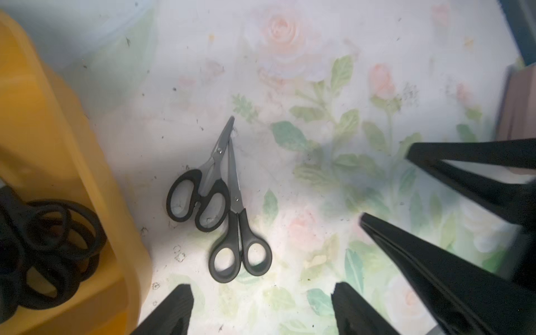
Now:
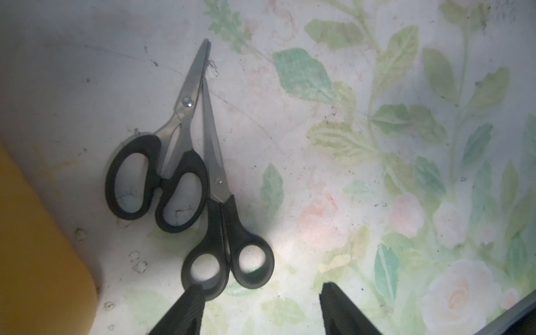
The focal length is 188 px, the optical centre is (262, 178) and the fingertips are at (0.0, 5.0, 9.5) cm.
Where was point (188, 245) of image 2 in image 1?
[214, 243]
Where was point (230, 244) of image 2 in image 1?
[242, 243]
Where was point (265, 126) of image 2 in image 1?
[266, 165]
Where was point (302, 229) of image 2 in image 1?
[290, 235]
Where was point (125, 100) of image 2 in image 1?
[183, 148]
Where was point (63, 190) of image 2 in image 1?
[139, 202]
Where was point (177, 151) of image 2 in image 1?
[212, 179]
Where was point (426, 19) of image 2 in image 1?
[362, 105]
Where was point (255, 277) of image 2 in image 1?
[258, 269]
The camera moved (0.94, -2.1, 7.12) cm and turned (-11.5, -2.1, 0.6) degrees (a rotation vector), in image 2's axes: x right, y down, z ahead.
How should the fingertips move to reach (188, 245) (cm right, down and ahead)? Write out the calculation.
Same point in image 1: (214, 243)
Lens distortion: small
Corrected for the turn = (214, 243) rotated by (11.5, 2.1, -0.6) degrees = (224, 203)
Disparity in y = 203 − 245 = -42 px
Pixels from centre = 203 − 178 = 25 px
Depth = (focal length × move down − pixels from centre × move ahead) / disparity = (188 × (-2.1) − 25 × 7.12) / (-42) = (-394.8 − 178) / (-42) = -572.8 / (-42) = 13.6 cm
Right of the camera ≈ -5.3 cm
Down from the camera ≈ 4.5 cm
From the fingertips = (right, down, depth) − fingertips = (-5.3, 4.5, 13.6) − (0.0, 5.0, 9.5) = (-5.3, -0.5, 4.1) cm
Between the fingers? no
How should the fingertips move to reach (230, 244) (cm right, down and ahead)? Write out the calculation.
Same point in image 1: (242, 243)
Lens distortion: small
Corrected for the turn = (242, 243) rotated by (11.5, 2.1, -0.6) degrees = (250, 203)
Disparity in y = 203 − 244 = -41 px
Pixels from centre = 203 − 178 = 25 px
Depth = (focal length × move down − pixels from centre × move ahead) / disparity = (188 × (-2.1) − 25 × 7.12) / (-41) = (-394.8 − 178) / (-41) = -572.8 / (-41) = 14.0 cm
Right of the camera ≈ -2.4 cm
Down from the camera ≈ 4.6 cm
From the fingertips = (right, down, depth) − fingertips = (-2.4, 4.6, 14.0) − (0.0, 5.0, 9.5) = (-2.4, -0.4, 4.5) cm
Between the fingers? no
